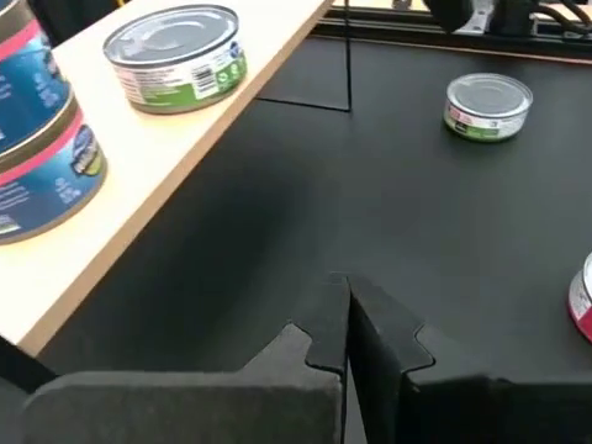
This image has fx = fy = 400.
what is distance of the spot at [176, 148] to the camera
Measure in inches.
Approx. 9 inches
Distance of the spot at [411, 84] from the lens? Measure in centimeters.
Approx. 52 centimeters
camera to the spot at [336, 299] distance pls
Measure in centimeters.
Approx. 9 centimeters
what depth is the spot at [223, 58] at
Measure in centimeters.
Approx. 24 centimeters
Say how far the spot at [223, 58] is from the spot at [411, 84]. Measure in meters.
Approx. 0.36 meters
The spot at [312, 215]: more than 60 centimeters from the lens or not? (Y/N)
N
